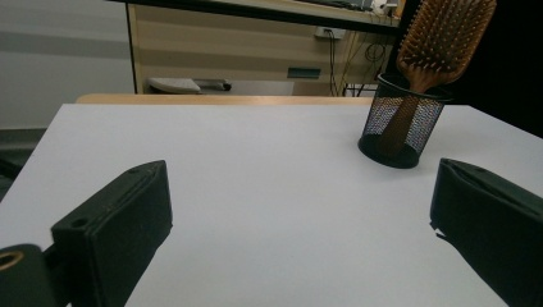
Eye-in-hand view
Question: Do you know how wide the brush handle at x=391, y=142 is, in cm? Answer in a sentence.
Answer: The span of the brush handle at x=391, y=142 from edge to edge is 2.5cm.

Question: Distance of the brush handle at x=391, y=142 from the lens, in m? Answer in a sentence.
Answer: The brush handle at x=391, y=142 sits 0.345m from the camera.

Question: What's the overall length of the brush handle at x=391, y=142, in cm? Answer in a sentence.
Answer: The longest visible dimension of the brush handle at x=391, y=142 is 7.9cm.

